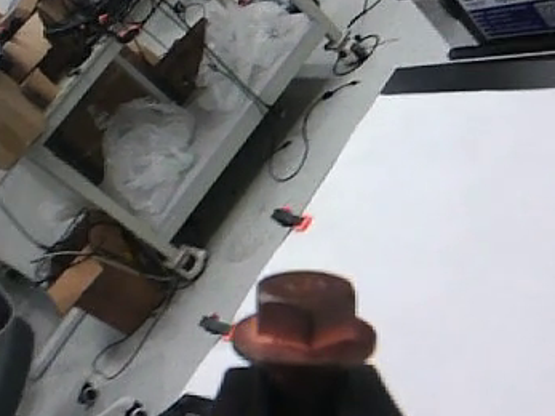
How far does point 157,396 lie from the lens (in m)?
2.25

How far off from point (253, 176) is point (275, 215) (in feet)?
6.72

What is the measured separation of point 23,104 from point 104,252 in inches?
21.25

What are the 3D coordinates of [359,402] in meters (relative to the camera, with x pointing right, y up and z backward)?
(0.011, -0.027, -0.108)

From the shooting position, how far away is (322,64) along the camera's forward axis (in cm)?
308.0

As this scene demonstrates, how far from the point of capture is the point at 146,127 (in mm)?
2914

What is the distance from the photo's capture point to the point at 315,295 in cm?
11.0

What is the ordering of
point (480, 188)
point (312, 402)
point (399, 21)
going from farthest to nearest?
point (399, 21) > point (480, 188) > point (312, 402)

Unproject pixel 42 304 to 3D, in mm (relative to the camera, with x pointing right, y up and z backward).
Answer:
(-970, -400, -3265)

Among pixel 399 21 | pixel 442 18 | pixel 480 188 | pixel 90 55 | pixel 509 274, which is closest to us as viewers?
pixel 509 274

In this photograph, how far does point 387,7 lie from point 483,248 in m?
2.58

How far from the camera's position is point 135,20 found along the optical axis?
259.3 cm

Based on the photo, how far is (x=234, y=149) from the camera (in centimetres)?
277.7

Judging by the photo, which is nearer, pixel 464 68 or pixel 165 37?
pixel 464 68

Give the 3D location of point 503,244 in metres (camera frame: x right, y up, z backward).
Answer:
(0.164, -0.026, -0.567)

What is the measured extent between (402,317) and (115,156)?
2457mm

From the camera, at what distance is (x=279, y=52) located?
2872 millimetres

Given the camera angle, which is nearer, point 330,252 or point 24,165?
point 330,252

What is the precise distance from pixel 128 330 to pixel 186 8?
158.2 centimetres

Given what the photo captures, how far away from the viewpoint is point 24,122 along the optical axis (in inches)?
91.96

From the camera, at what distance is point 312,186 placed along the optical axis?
2.50m

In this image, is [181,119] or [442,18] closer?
[442,18]

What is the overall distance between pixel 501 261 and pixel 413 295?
0.251ft
